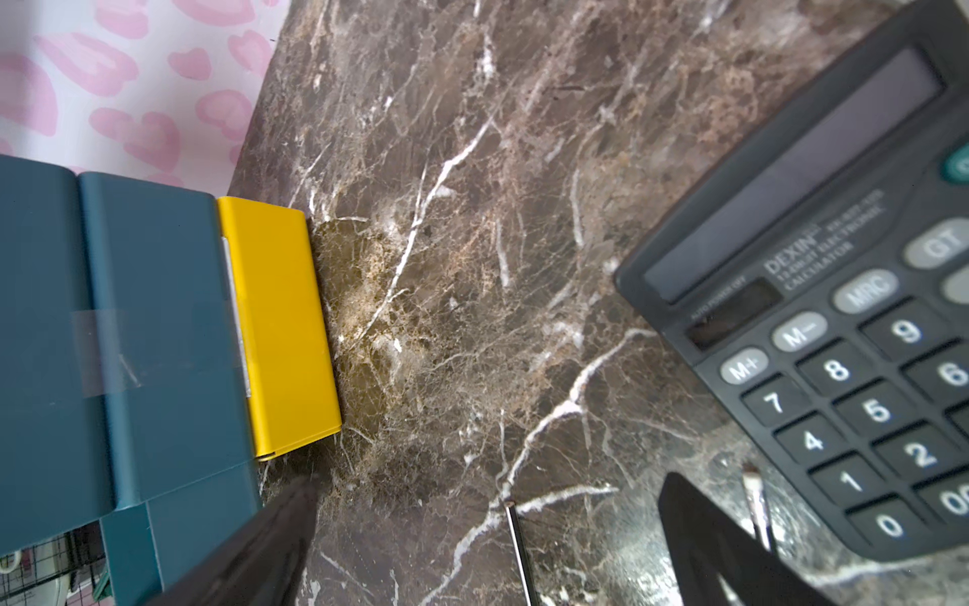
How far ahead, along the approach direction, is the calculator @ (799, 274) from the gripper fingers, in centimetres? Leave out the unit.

5.6

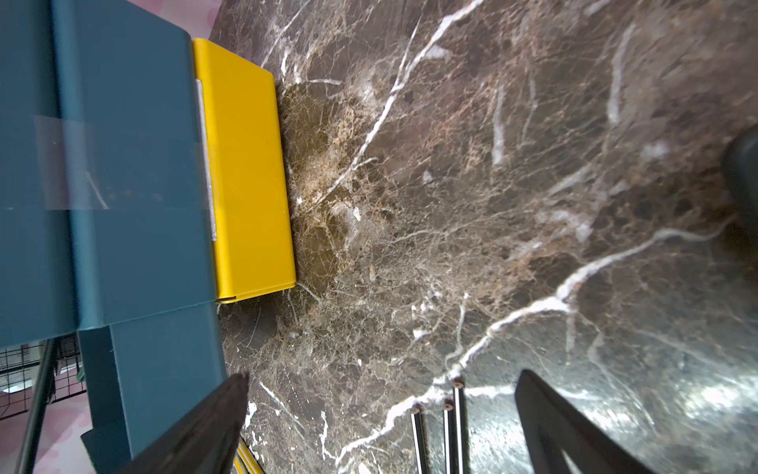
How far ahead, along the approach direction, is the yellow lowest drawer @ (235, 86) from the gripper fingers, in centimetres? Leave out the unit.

20.6

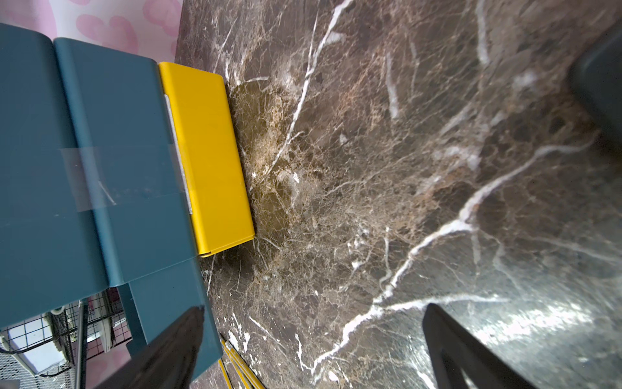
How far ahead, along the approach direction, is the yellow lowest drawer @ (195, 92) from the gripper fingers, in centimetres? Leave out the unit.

21.7

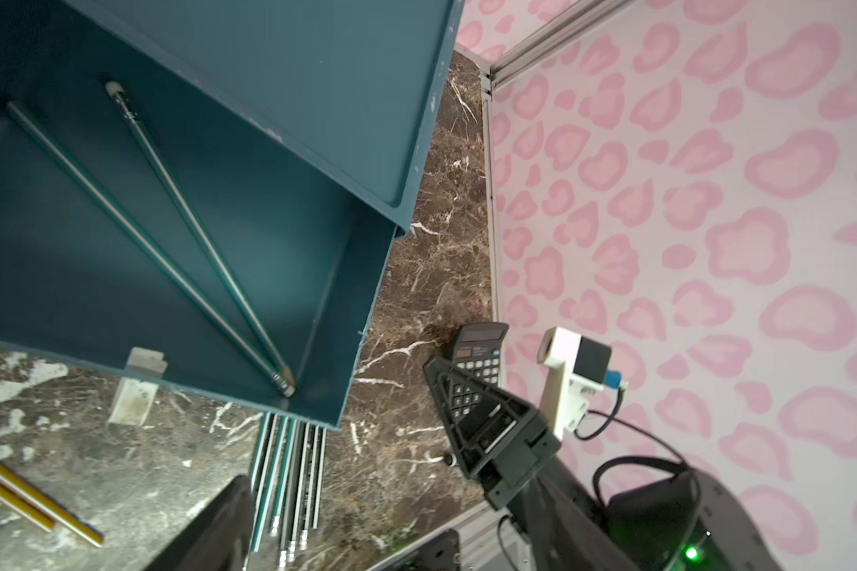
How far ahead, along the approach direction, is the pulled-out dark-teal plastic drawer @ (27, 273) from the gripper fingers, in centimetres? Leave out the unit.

8.6

